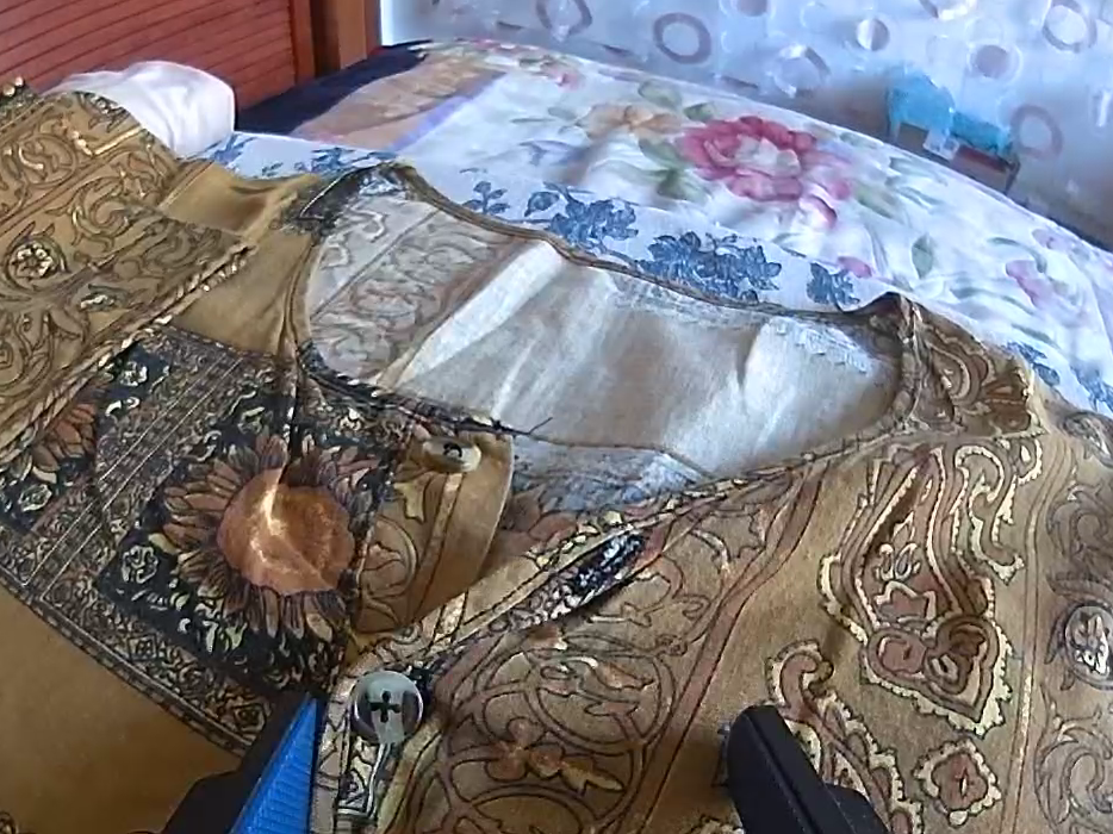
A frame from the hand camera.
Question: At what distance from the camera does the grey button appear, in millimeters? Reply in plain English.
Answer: Depth: 112 mm.

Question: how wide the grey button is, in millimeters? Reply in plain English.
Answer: My estimate is 12 mm.

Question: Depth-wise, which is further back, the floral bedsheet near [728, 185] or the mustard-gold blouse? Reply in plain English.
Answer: Probably the floral bedsheet.

